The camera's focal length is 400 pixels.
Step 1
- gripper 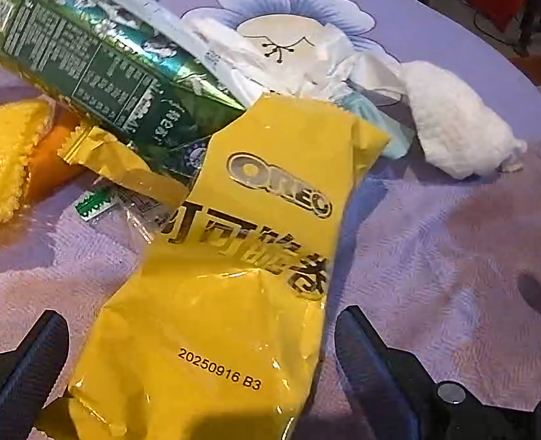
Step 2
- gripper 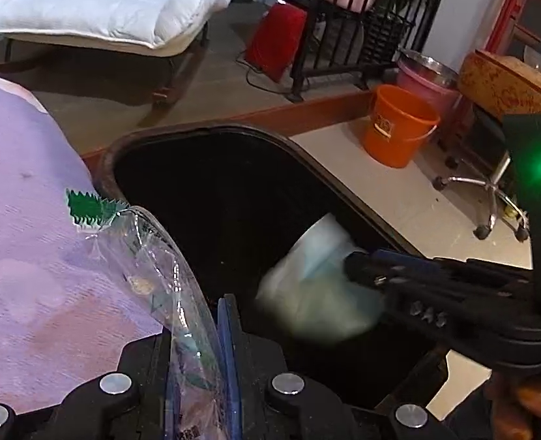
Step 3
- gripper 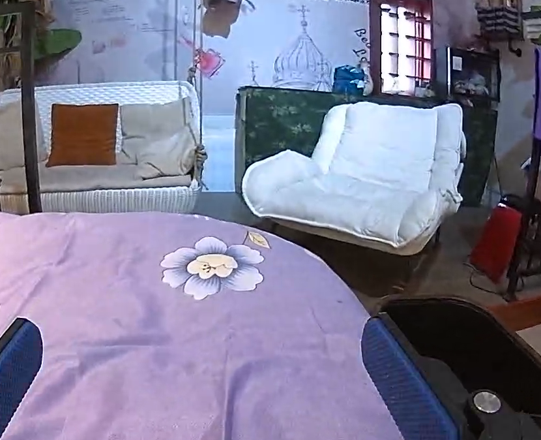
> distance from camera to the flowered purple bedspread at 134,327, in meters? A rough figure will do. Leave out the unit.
0.39
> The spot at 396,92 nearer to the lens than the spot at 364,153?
Nope
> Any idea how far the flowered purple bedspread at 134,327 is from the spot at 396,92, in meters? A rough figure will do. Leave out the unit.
2.89
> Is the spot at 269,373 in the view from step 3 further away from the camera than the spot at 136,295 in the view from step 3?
Nope
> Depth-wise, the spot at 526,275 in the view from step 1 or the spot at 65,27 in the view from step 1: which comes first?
spot at 65,27 in the view from step 1
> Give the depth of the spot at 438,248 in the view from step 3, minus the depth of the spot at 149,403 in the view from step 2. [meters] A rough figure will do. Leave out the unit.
1.92
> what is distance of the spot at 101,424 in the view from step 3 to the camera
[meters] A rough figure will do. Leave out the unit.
0.25
